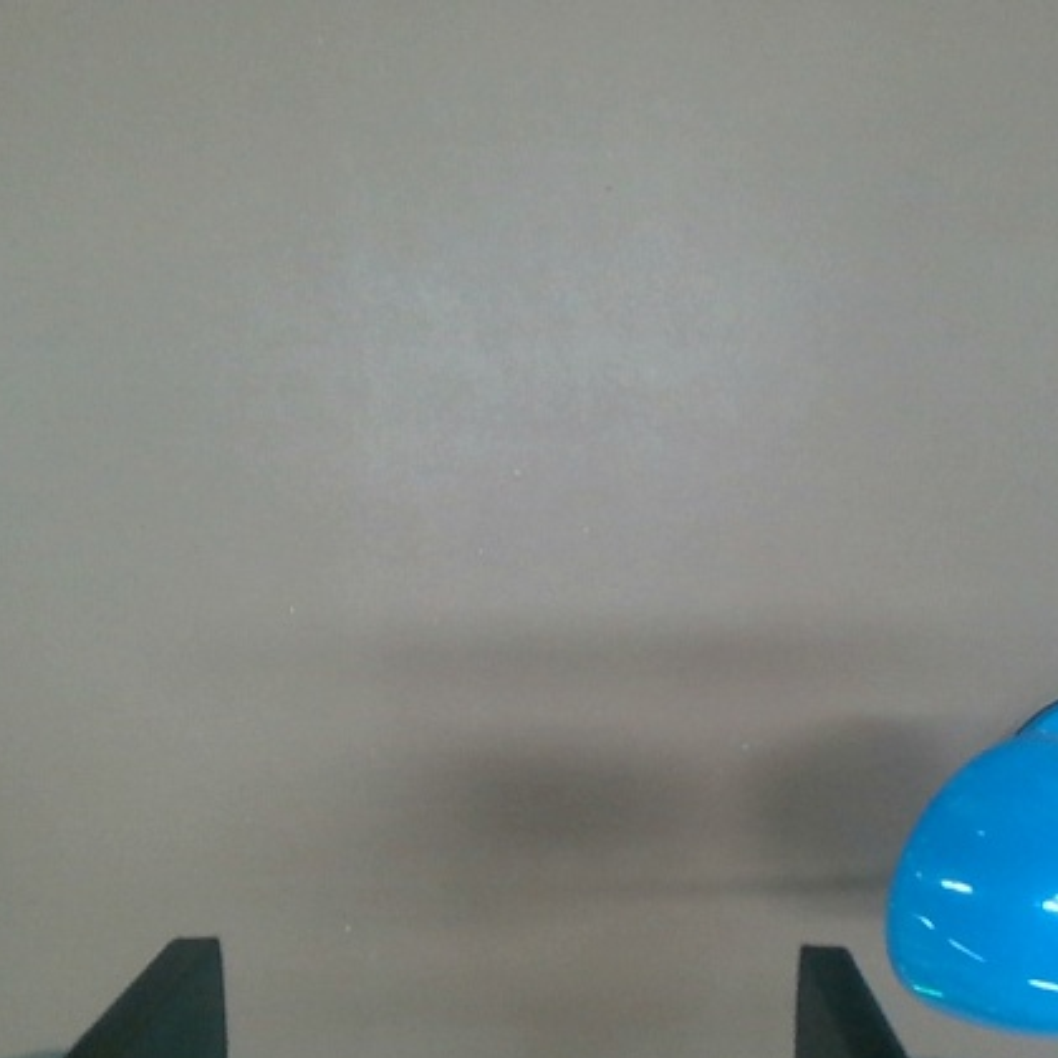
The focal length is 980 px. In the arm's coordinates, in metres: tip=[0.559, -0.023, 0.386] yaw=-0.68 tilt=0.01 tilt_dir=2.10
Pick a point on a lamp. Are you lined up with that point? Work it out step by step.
Lamp: at (1046, 910)
Where the gripper would land: (565, 637)
Offset right in the picture ≈ 0.166 m
Offset up in the picture ≈ -0.064 m
Picture right, in the arm's axes = (cos(yaw), sin(yaw)) = (cos(-0.68), sin(-0.68)) = (0.778, -0.629)
Picture up, in the arm's axes = (-sin(yaw), cos(yaw)) = (0.629, 0.778)
Move = offset right × picture right + offset up × picture up = 0.166 × (0.778, -0.629) + (-0.064) × (0.629, 0.778) = (0.089, -0.154) m
Goal = tip + move = (0.559, -0.023) + (0.089, -0.154) = (0.648, -0.177) m
Distance to move = √(0.089² + (-0.154)²) = 0.178 m
Lined up (within 0.02 m)? 0.178 ≥ 0.02, so no
